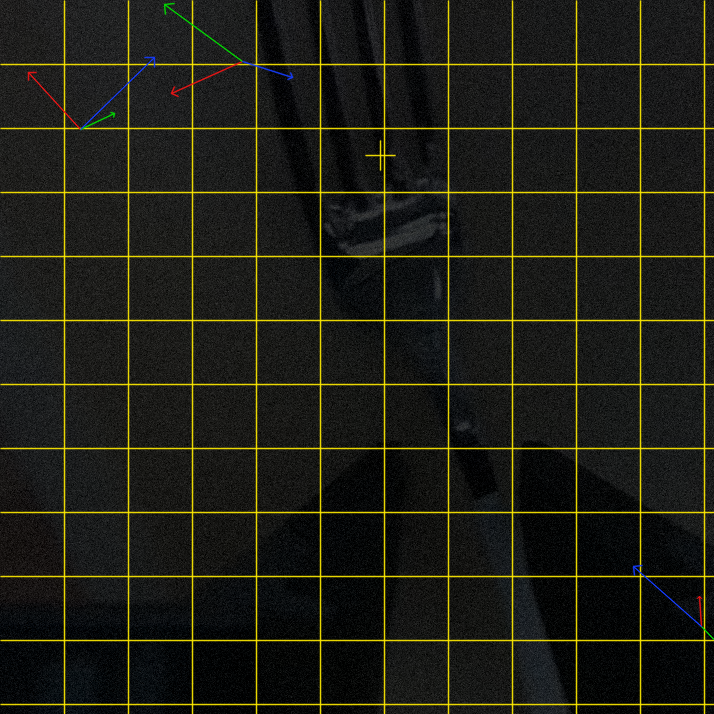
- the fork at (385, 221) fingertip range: 4.5 cm.
